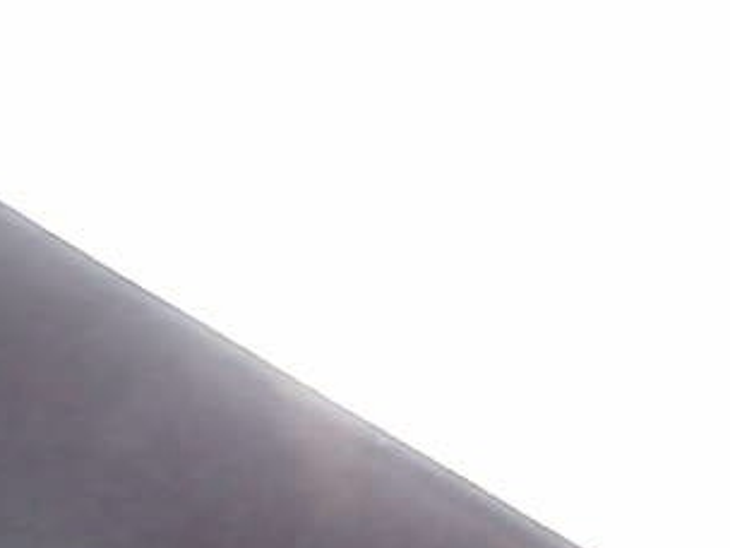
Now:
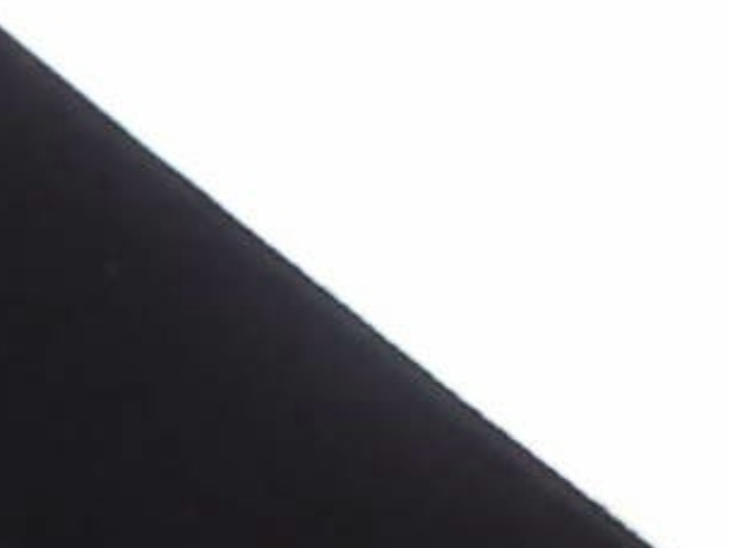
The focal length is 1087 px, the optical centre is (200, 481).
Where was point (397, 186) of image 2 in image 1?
[50, 93]
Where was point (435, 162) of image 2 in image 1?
[80, 69]
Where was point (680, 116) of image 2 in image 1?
[278, 8]
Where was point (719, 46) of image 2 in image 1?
out of view
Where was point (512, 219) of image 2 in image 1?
[152, 111]
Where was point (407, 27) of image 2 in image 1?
out of view
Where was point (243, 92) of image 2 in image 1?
out of view
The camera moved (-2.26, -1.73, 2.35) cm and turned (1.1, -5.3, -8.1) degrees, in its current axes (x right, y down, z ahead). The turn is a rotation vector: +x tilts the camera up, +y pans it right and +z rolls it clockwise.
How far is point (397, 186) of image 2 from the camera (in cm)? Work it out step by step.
In image 1: (50, 93)
Lens distortion: small
With the camera's turn undone = (50, 93) rotated by (-1.1, 5.3, 8.1) degrees = (206, 109)
Shift in x = 206 - 397 = -191 px
Pixels from centre = 206 - 200 = 6 px
Depth = (focal length × move right - pixels from centre × move ahead) / shift = (1087 × (-2.26) - 6 × 2.35) / (-191) = (-2456.62 - 14.1) / (-191) = -2470.72 / (-191) = 12.9 cm
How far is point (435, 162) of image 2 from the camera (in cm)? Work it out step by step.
In image 1: (80, 69)
Lens distortion: small
With the camera's turn undone = (80, 69) rotated by (-1.1, 5.3, 8.1) degrees = (238, 88)
Shift in x = 238 - 435 = -197 px
Pixels from centre = 238 - 200 = 38 px
Depth = (focal length × move right - pixels from centre × move ahead) / shift = (1087 × (-2.26) - 38 × 2.35) / (-197) = (-2456.62 - 89.3) / (-197) = -2545.92 / (-197) = 12.9 cm
